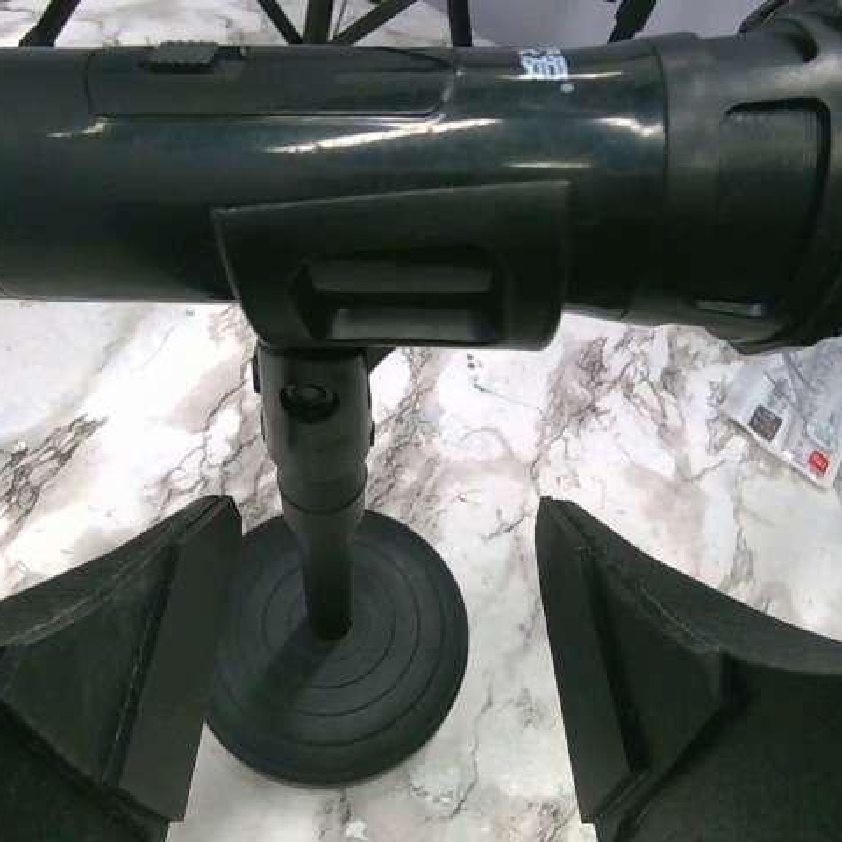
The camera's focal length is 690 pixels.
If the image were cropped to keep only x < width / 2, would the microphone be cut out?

yes

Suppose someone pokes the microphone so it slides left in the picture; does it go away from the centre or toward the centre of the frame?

toward the centre

